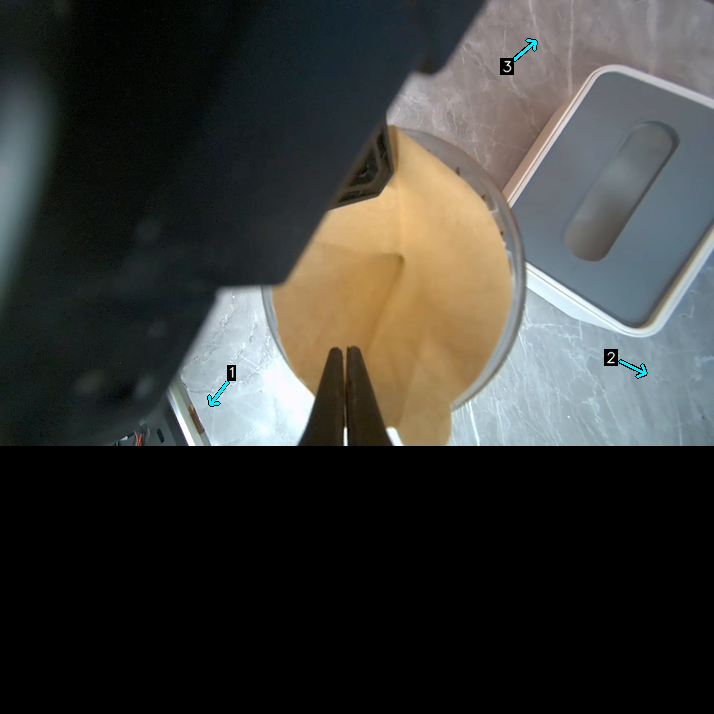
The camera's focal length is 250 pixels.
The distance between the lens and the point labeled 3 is 28.8 centimeters.
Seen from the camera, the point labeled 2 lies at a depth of 21.7 centimeters.
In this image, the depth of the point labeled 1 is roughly 30.0 centimeters.
